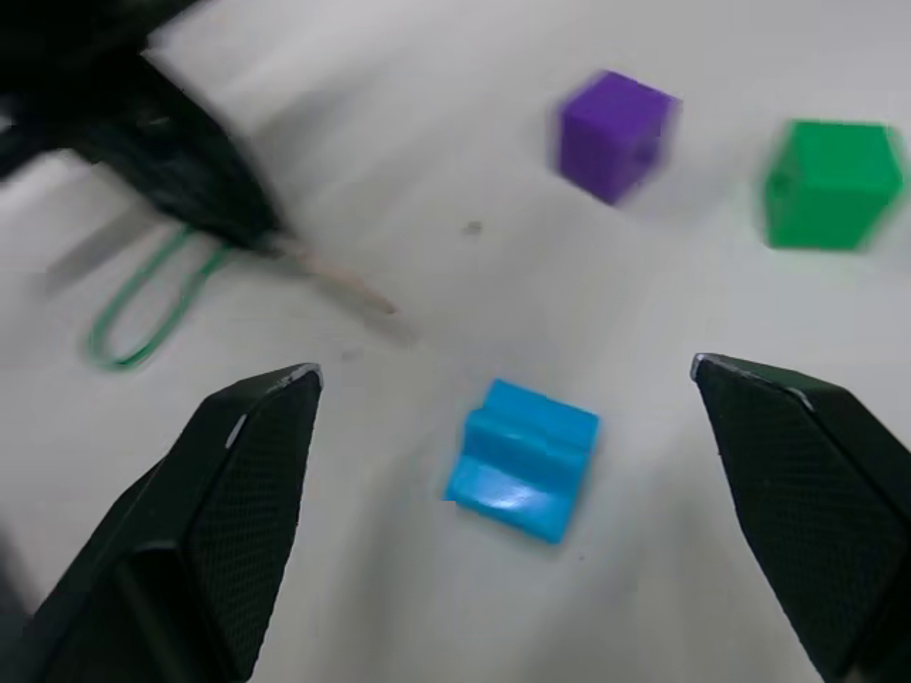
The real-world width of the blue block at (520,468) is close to 2.9 centimetres.
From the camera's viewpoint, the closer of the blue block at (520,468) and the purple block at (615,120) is the blue block.
